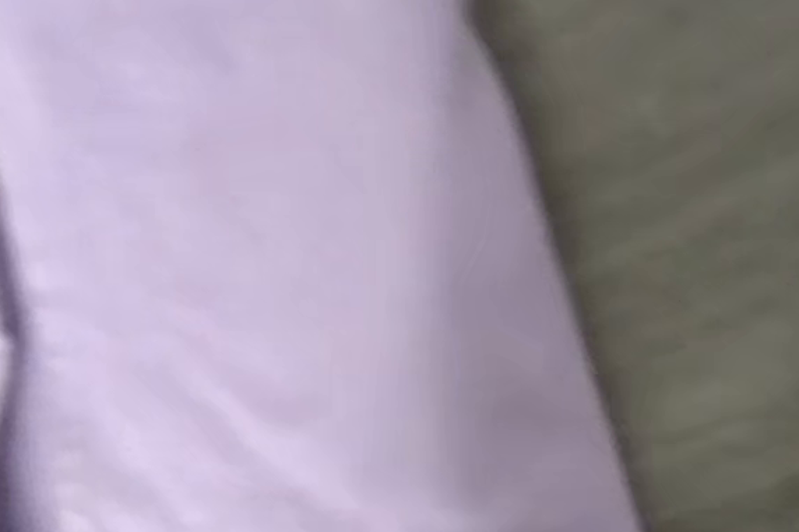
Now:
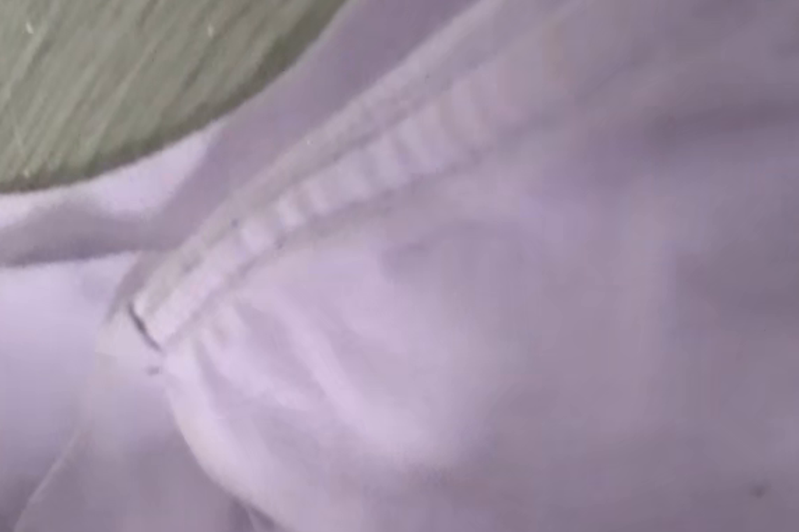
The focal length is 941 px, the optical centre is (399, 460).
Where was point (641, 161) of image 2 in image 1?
[439, 490]
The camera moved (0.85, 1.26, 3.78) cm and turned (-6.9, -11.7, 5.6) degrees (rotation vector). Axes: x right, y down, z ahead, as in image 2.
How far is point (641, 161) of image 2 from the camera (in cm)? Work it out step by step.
In image 1: (439, 490)
Lens distortion: small, but non-square pixels can throw off triangulation
Depth ≈ 8.6 cm
